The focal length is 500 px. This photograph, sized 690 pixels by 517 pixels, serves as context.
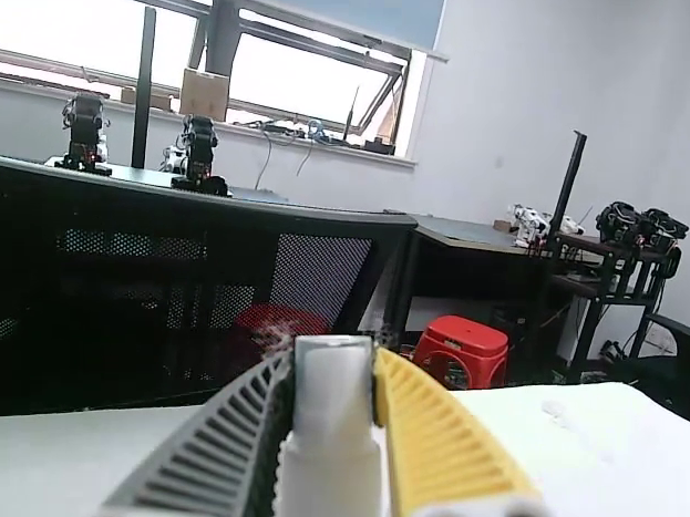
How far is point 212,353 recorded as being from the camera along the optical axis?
599 millimetres

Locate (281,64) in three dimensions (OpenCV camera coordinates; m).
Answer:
(-0.264, -0.812, 2.099)

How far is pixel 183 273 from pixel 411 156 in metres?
1.945

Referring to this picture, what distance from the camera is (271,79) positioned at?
6.903ft

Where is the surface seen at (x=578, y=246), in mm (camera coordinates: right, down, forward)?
(966, -50, 2062)

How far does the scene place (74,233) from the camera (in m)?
0.475

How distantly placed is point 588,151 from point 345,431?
293.1 cm

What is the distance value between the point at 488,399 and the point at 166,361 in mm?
379

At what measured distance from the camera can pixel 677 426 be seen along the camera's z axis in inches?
23.43

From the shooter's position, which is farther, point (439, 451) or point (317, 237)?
point (317, 237)

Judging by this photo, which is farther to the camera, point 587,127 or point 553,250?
point 587,127

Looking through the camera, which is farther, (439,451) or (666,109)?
(666,109)

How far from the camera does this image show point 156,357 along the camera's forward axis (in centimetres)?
58.2

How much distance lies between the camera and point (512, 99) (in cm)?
244.8

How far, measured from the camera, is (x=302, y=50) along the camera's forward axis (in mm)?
2105

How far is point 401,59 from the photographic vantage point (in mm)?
2251

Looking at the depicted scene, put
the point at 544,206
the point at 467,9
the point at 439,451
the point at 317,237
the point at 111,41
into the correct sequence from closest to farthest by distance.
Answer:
1. the point at 439,451
2. the point at 317,237
3. the point at 111,41
4. the point at 467,9
5. the point at 544,206

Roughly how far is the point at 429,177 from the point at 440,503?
243.6 cm

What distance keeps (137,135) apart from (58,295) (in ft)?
3.224

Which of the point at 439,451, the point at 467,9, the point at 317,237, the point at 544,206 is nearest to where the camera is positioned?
the point at 439,451

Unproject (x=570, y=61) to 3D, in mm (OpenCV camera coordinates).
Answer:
(1125, -982, 2484)

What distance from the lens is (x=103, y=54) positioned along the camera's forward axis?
184.6cm

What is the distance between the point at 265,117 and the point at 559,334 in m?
1.791
